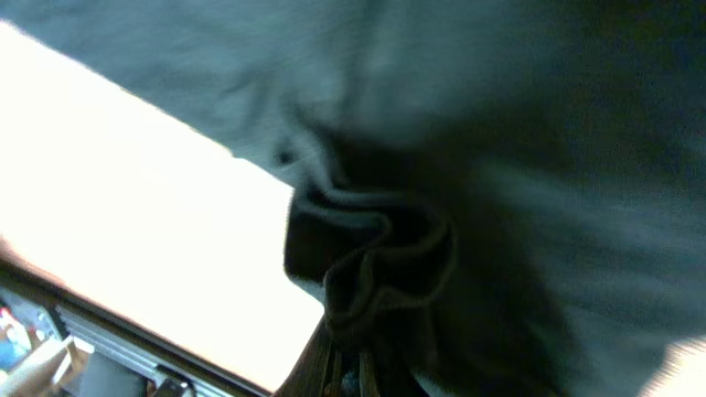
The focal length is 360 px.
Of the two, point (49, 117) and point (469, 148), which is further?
point (49, 117)

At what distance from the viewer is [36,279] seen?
15.12 inches

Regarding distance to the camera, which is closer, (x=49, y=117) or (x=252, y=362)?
(x=49, y=117)

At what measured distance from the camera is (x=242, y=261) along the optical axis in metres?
0.252

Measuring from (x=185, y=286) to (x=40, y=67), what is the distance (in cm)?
18.3

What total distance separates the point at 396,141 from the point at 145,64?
0.142 meters

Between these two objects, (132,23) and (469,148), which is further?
(132,23)

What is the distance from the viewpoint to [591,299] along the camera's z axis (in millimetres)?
158

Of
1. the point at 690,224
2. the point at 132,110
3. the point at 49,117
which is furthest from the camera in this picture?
the point at 49,117

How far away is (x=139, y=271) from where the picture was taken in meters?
0.313

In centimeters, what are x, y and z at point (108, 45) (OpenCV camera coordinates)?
(-13.1, -8.2, 19.2)

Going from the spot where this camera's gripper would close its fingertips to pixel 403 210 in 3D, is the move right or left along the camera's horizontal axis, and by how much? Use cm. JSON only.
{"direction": "right", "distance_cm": 2.5}

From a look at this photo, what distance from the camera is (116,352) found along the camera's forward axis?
37.9cm

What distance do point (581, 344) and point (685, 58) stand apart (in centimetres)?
12.9

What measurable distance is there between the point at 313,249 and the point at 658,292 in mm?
155

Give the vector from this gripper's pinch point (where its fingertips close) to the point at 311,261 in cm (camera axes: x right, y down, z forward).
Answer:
(-2.0, 0.0, 9.8)

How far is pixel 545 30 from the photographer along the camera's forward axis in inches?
4.68

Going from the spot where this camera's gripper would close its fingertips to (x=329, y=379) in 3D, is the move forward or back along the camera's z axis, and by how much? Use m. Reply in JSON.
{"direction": "back", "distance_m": 0.036}

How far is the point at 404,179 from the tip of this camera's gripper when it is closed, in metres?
0.087

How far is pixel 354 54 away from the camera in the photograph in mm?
143

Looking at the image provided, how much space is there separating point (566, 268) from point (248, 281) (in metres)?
0.203

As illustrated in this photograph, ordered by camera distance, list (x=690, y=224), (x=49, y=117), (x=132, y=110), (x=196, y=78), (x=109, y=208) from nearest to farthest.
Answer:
1. (x=690, y=224)
2. (x=196, y=78)
3. (x=132, y=110)
4. (x=49, y=117)
5. (x=109, y=208)

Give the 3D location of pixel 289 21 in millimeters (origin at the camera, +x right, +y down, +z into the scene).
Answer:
(-25, -73, 148)

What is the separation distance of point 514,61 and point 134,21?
0.587 feet

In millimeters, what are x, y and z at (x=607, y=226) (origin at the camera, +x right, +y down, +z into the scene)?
(104, 12, 143)

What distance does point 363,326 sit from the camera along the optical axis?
0.079 m

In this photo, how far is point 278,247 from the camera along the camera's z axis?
8.99 inches
